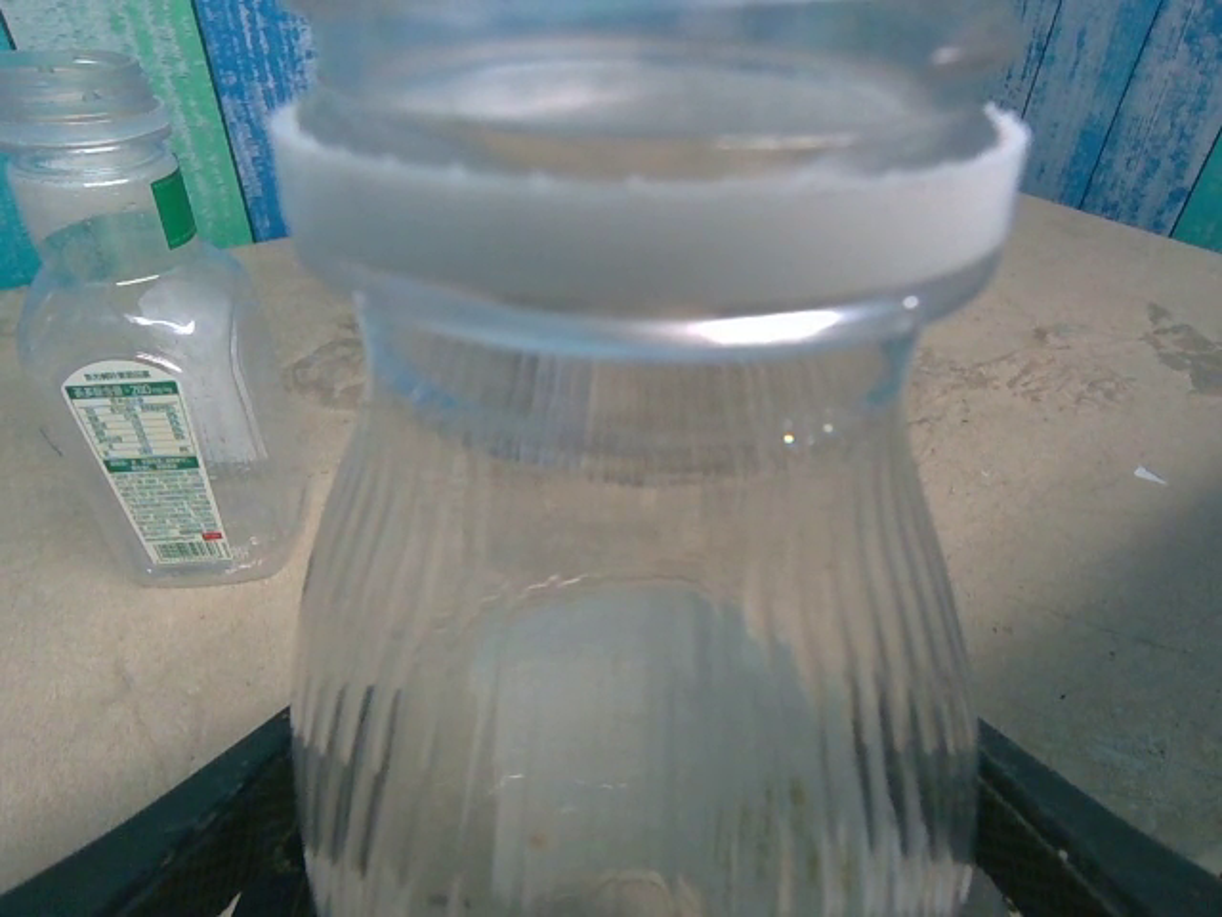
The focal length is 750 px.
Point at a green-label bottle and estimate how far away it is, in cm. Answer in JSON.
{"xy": [144, 325], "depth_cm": 20.5}
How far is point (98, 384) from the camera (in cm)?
20.7
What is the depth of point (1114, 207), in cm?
66.6
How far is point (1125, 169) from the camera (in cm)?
64.7
